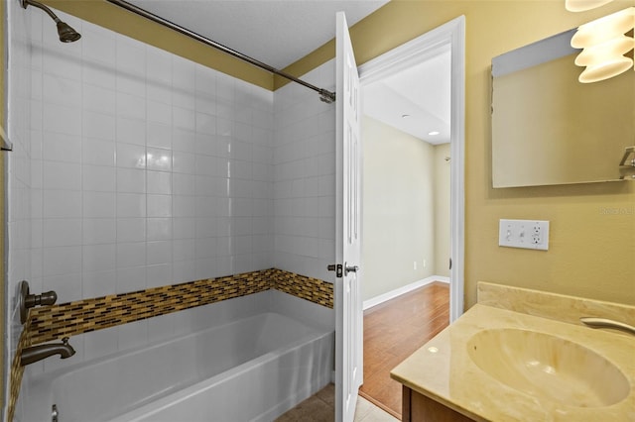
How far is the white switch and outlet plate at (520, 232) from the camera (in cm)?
114.3
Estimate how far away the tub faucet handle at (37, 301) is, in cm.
109.1
